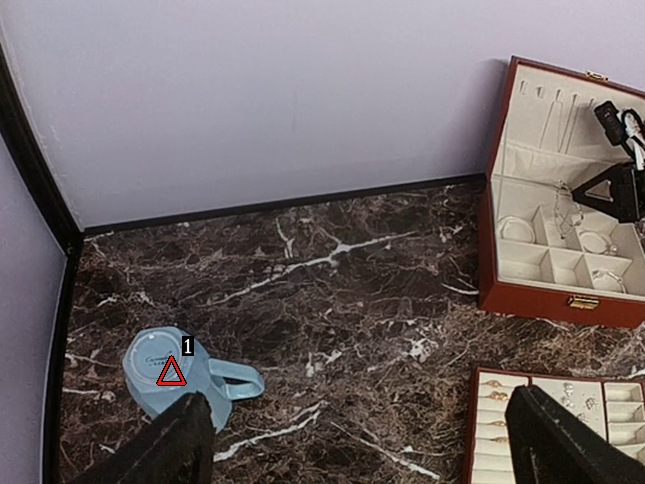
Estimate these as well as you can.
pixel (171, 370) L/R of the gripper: left
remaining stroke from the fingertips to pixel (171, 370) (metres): 0.13
